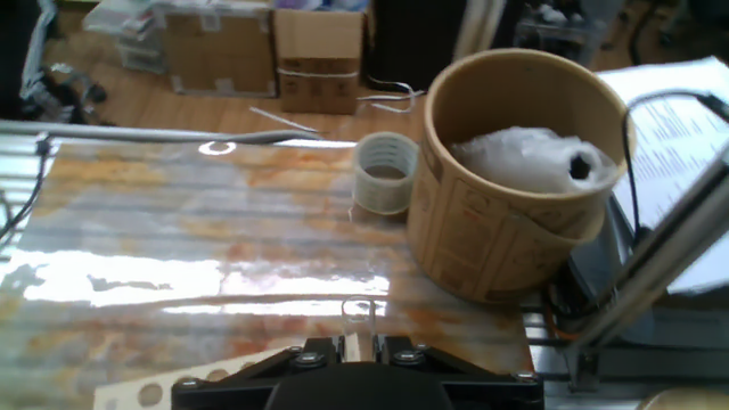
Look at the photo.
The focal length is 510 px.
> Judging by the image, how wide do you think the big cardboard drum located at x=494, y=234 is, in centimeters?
17.9
